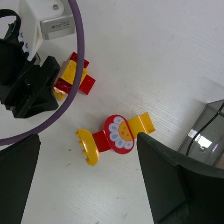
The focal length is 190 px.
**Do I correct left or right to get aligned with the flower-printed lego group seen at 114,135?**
Right for the flower-printed lego group seen at 114,135.

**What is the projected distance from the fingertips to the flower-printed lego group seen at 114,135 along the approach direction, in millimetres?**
The flower-printed lego group seen at 114,135: 76 millimeters.

